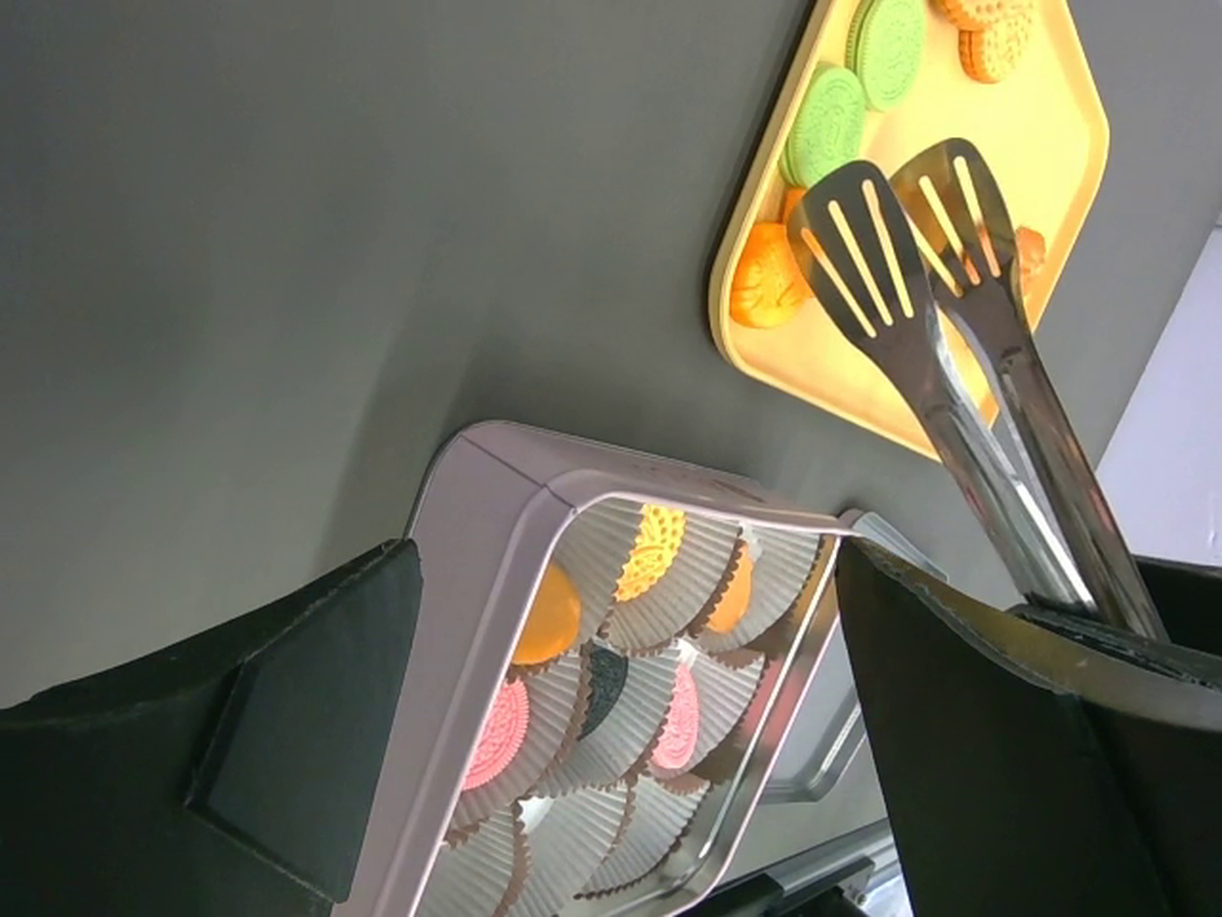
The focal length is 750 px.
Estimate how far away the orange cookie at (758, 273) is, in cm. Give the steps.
Actual size ~ 3.2 cm
Edge pixels: (747, 245), (779, 324)
Size in pixels = sqrt((779 - 747)**2 + (324 - 245)**2) = 85 px
Depth = focal length * actual size / size in pixels = 750 * 3.2 / 85 = 28.2 cm
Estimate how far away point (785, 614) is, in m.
0.329
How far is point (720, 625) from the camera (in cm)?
31.3
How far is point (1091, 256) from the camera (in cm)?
54.0
